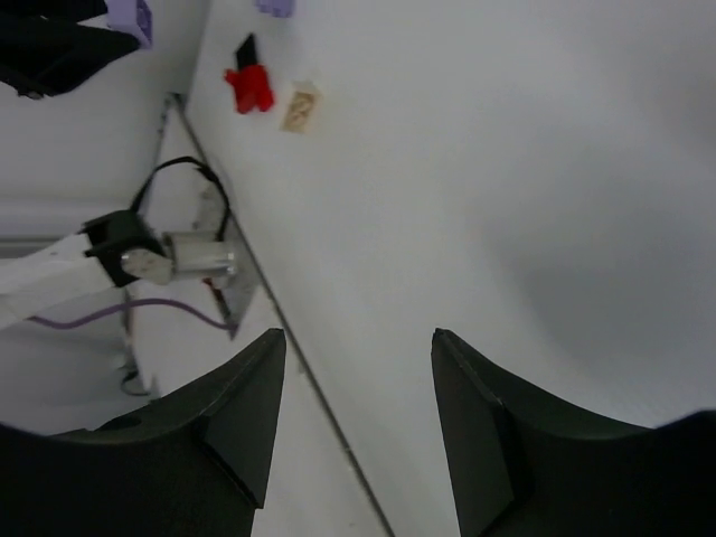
Q1. Tell me how far into the scene point (298, 391) sits, measured from the camera.
(a) 50.3 cm
(b) 76.0 cm
(c) 114.9 cm
A1. (a)

Q2. Guess how far point (106, 335) is from the lens.
(a) 64.9 cm
(b) 454.2 cm
(c) 237.5 cm
(d) 124.2 cm
A2. (d)

Q3. Estimate how far from the lens point (448, 134) is.
(a) 16.5 cm
(b) 32.4 cm
A3. (b)

Q4. Give me the depth of point (441, 56).
(a) 9.6 cm
(b) 17.6 cm
(c) 32.3 cm
(d) 59.2 cm
A4. (c)

Q5. Next, the distance between point (448, 134) and point (313, 231).
(a) 19.0 cm
(b) 11.1 cm
(c) 32.5 cm
A5. (a)

Q6. In this picture, how far from the camera is point (604, 149)?
(a) 24.4 cm
(b) 12.3 cm
(c) 6.2 cm
(d) 3.1 cm
A6. (a)

Q7. how far away is point (441, 144) from the camera in this shot
(a) 33.0 cm
(b) 19.5 cm
A7. (a)

